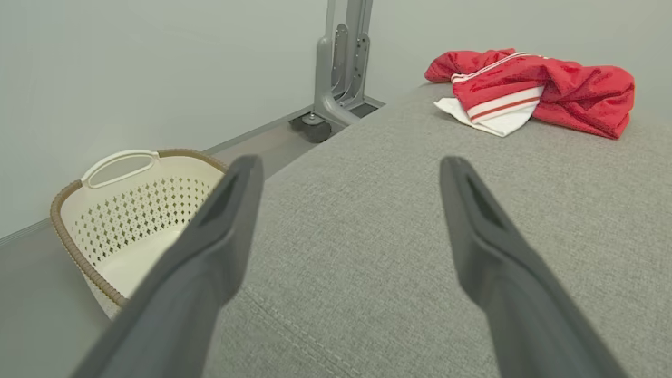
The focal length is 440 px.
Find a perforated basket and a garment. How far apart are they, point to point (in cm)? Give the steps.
Perforated basket: at (121, 216), depth: about 60.9 cm
Garment: at (508, 82), depth: about 43.1 cm
Difference across the image: about 49.0 cm
Depth difference = 60.9 - 43.1 = 17.8 cm
Distance = sqrt(difference across the image^2 + depth difference^2) = sqrt(49.0^2 + 17.8^2) = 52.1 cm
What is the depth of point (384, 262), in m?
0.277
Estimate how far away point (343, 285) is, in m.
0.262
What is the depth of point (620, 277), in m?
0.274
